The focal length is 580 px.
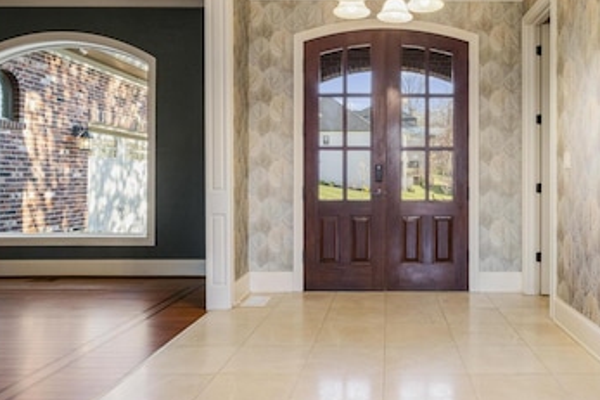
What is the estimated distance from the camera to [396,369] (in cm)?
313

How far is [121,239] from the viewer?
20.7 feet

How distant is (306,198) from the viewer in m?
5.34

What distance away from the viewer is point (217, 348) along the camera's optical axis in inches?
146

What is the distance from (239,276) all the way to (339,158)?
53.0 inches

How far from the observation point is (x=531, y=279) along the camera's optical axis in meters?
4.95

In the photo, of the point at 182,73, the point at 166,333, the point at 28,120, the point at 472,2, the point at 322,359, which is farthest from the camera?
the point at 28,120

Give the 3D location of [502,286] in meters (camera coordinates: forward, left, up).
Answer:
(5.11, -1.85, -0.79)

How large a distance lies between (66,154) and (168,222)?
2467 mm

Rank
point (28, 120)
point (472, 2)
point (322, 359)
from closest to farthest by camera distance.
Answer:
point (322, 359)
point (472, 2)
point (28, 120)

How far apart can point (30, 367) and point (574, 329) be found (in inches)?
127

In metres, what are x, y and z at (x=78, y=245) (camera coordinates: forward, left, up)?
(6.41, 2.21, -0.45)

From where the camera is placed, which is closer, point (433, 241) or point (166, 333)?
point (166, 333)

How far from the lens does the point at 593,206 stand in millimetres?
3231

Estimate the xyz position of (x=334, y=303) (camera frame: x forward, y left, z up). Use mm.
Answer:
(4832, -301, -854)

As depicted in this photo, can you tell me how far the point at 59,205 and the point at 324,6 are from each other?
4.44 metres

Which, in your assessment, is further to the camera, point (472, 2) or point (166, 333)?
point (472, 2)

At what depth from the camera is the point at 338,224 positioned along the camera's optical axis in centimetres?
530

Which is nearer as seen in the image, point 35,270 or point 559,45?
point 559,45

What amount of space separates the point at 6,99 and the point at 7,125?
0.29 metres

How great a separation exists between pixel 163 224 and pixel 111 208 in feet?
7.49

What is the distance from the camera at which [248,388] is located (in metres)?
2.98

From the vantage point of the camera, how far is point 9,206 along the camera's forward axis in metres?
7.10
